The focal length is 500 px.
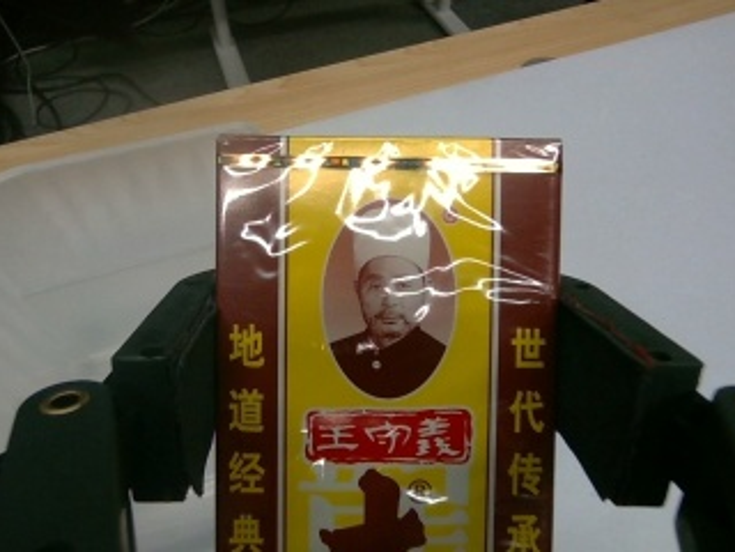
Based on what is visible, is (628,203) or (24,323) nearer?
(24,323)

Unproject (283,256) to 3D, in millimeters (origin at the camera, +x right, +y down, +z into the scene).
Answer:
(-13, -3, 76)

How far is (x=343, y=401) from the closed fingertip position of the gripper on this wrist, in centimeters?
4.1

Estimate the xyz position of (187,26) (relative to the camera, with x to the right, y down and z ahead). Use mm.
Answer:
(-576, -795, 1545)

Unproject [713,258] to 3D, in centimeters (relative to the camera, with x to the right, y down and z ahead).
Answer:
(20.0, -1.0, 30.3)

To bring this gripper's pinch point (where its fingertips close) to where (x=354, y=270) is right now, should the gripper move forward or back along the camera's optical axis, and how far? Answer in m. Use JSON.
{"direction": "back", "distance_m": 0.038}

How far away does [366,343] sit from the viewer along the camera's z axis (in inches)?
2.99

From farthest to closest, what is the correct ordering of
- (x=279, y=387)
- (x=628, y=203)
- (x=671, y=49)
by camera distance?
1. (x=671, y=49)
2. (x=628, y=203)
3. (x=279, y=387)

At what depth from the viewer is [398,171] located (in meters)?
0.08

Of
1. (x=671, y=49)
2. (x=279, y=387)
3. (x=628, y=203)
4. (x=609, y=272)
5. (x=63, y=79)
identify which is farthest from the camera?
(x=63, y=79)

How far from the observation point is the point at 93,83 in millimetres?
1365

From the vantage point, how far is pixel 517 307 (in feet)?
0.26

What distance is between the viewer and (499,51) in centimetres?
45.2

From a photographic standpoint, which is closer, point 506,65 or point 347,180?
point 347,180

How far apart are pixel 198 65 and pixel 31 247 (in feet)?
4.63

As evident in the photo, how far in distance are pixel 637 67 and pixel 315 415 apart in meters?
0.44

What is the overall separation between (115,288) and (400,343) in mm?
184

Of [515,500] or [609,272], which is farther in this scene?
[609,272]

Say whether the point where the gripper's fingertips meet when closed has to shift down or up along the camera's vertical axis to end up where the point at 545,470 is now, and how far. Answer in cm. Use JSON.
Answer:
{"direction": "down", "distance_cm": 2.2}

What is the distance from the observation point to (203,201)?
0.24 m

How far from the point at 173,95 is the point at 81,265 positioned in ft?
4.22

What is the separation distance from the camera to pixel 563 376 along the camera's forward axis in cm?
7.9

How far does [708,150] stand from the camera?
1.166 ft

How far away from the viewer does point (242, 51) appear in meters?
1.50

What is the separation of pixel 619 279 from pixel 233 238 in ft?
0.88

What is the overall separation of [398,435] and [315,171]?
0.04 m

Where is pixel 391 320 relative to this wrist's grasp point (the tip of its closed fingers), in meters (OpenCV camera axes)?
(0.002, -0.001, -0.038)
